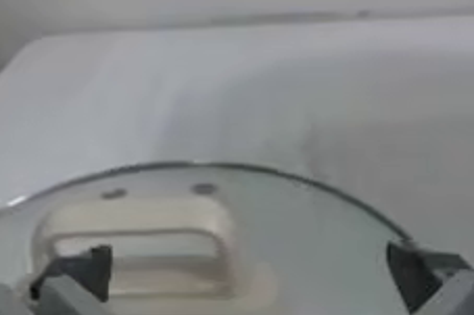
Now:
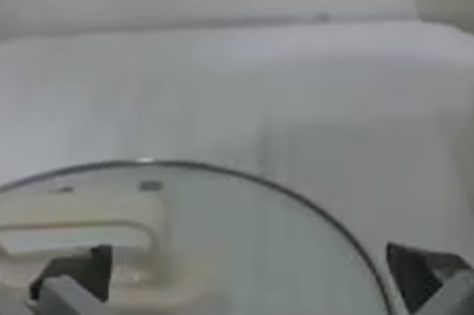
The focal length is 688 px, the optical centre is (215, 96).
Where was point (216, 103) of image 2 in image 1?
[260, 102]
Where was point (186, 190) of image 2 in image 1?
[238, 193]
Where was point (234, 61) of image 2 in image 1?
[276, 59]
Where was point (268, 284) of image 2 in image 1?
[329, 291]
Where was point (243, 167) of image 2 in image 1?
[293, 169]
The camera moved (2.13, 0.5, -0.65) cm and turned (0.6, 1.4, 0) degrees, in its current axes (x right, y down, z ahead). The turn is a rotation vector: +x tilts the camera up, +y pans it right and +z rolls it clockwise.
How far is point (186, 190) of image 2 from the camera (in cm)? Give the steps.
Same point in image 1: (238, 193)
Lens distortion: small
Corrected for the turn = (238, 193) rotated by (-0.6, -1.4, 0) degrees = (221, 200)
Shift in x = 221 − 186 = 35 px
Pixels from centre = 221 − 215 = 6 px
Depth = (focal length × move right − pixels from centre × move ahead) / shift = (688 × 2.13 − 6 × (-0.65)) / 35 = (1465.44 − (-3.9)) / 35 = 1469.34 / 35 = 42.0 cm
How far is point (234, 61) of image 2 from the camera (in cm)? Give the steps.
Same point in image 1: (276, 59)
Lens distortion: small
Corrected for the turn = (276, 59) rotated by (-0.6, -1.4, 0) degrees = (259, 66)
Shift in x = 259 − 234 = 25 px
Pixels from centre = 259 − 215 = 44 px
Depth = (focal length × move right − pixels from centre × move ahead) / shift = (688 × 2.13 − 44 × (-0.65)) / 25 = (1465.44 − (-28.6)) / 25 = 1494.04 / 25 = 59.8 cm
